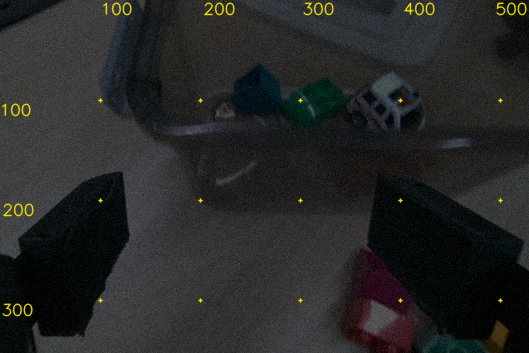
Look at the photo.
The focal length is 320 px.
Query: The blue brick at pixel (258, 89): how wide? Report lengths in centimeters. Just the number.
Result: 4.1
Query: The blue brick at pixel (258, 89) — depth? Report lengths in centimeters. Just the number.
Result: 27.7
